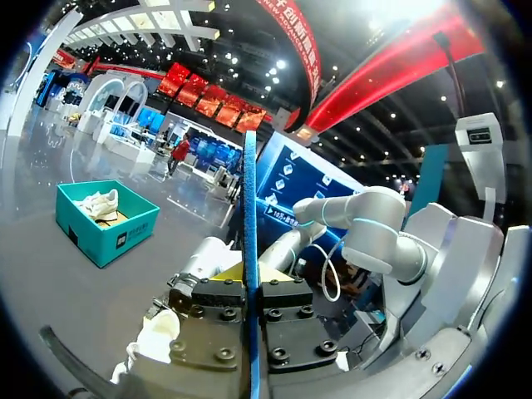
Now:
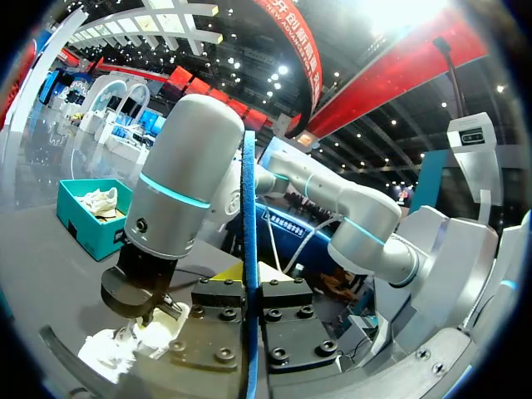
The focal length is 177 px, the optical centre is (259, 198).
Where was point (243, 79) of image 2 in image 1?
[241, 74]
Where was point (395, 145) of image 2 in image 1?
[394, 139]
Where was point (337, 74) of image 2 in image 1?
[335, 68]
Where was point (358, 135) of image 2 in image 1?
[357, 129]
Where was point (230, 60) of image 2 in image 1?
[228, 55]
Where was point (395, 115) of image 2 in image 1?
[394, 108]
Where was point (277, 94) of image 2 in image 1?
[275, 88]
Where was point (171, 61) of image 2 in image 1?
[168, 58]
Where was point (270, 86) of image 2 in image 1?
[268, 80]
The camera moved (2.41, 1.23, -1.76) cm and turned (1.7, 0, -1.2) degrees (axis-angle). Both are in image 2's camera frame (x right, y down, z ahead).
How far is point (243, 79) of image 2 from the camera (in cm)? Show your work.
In image 1: (241, 74)
Lens distortion: too large to triangulate
Depth ≈ 568.6 cm
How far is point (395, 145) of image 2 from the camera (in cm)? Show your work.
In image 1: (394, 139)
Lens distortion: too large to triangulate
Depth ≈ 478.2 cm
